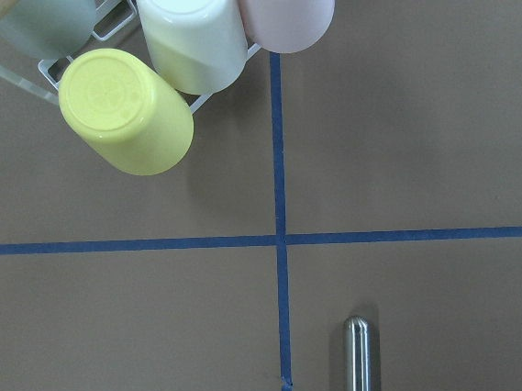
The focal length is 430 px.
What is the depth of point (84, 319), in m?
0.404
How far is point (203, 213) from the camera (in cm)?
40.4
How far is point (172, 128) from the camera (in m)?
0.289
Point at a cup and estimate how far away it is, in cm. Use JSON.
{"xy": [129, 115], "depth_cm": 24.9}
